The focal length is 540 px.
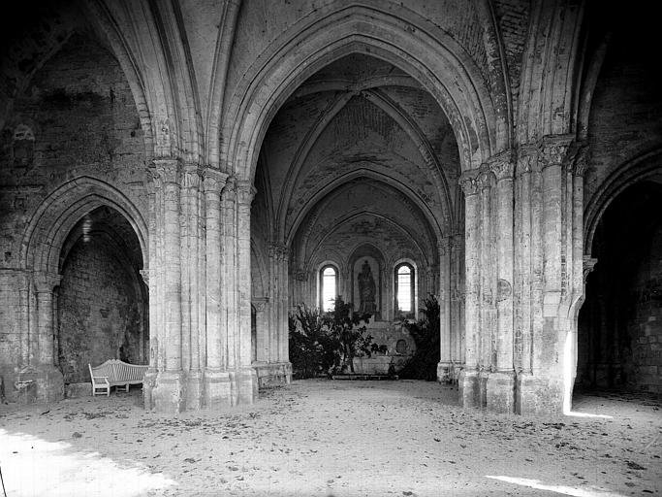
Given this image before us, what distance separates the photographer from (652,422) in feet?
28.3

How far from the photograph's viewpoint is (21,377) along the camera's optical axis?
1158 cm

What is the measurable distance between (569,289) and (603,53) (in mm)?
4244

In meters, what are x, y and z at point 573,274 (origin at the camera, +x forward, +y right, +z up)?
(9.36, 4.22, -0.45)

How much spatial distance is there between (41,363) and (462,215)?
40.2 ft

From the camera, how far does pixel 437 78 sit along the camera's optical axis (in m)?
11.1

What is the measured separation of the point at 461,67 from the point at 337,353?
12716mm

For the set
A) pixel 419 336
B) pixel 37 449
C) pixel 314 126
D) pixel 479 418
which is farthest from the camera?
pixel 419 336

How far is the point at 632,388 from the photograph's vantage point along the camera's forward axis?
520 inches

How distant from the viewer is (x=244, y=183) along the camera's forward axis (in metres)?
11.6

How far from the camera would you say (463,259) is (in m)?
17.6

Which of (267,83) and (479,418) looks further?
(267,83)

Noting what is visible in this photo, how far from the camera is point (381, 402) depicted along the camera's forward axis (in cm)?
1168

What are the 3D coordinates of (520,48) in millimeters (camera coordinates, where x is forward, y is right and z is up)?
(9888, 3479, 3685)

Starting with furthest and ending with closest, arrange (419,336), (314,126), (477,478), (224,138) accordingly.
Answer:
(419,336)
(314,126)
(224,138)
(477,478)

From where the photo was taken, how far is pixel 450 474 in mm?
5593

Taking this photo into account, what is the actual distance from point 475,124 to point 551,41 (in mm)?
2035

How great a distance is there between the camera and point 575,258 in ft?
31.1

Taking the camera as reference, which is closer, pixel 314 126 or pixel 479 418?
pixel 479 418

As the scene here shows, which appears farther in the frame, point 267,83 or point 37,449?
point 267,83

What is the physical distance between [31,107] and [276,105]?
218 inches

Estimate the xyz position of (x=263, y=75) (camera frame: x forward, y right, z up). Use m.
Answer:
(11.31, -1.43, 3.64)

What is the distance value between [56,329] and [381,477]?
10.0 meters
